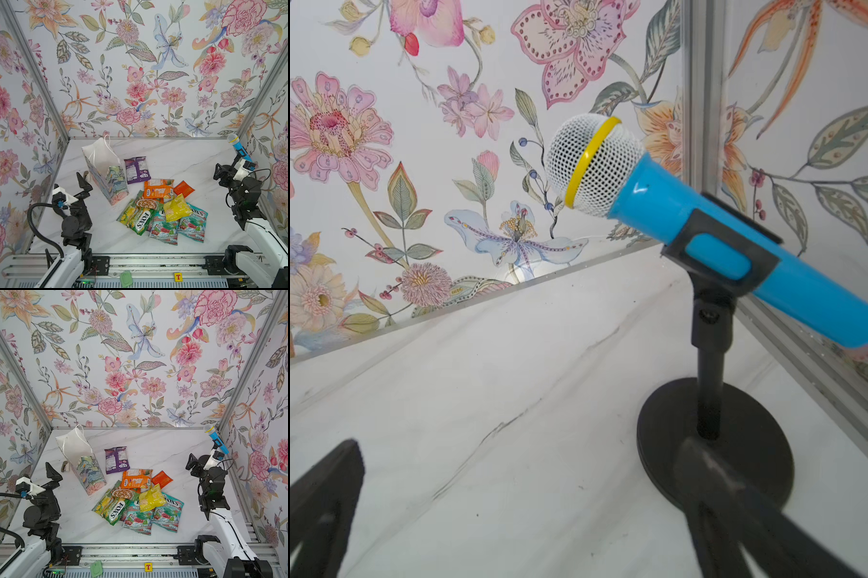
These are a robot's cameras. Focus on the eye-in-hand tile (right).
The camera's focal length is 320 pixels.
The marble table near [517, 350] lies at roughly 427 millimeters from the camera.
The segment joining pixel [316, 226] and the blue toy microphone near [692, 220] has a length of 532 millimeters.
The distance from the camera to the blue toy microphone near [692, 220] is 175 millimeters.
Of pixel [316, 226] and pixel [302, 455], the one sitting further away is pixel [316, 226].
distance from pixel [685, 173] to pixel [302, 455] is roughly 644 millimeters
